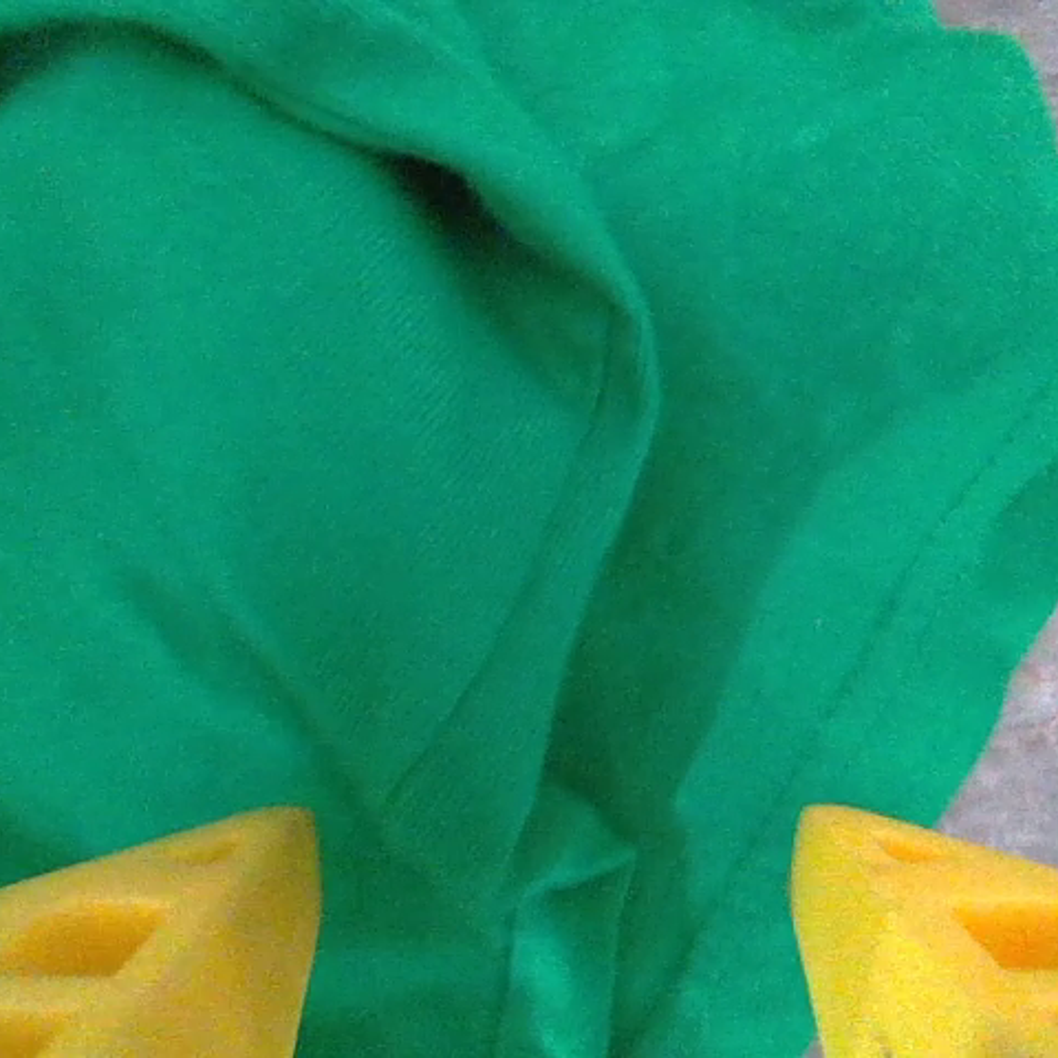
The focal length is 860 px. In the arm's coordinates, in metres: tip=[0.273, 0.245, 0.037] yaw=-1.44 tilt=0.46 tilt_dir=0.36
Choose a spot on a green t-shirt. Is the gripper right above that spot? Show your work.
Green t-shirt: pixel (236, 441)
Spot straight below the gripper: (568, 804)
Gap right in the image ≈ -0.036 m
Gap up in the image ≈ 0.044 m
Image right, in the arm's axes = (cos(yaw), sin(yaw)) = (cos(-1.44), sin(-1.44)) = (0.130, -0.991)
Image up, in the arm's axes = (-sin(yaw), cos(yaw)) = (0.991, 0.130)
Move = gap right · image right + gap up · image up = -0.036 · (0.130, -0.991) + 0.044 · (0.991, 0.130) = (0.039, 0.041) m
Goal = tip + move = (0.273, 0.245) + (0.039, 0.041) = (0.312, 0.286) m
Length of the move = √(0.039² + 0.041²) = 0.057 m
Lined up (within 0.02 m)? 0.057 ≥ 0.02, so no
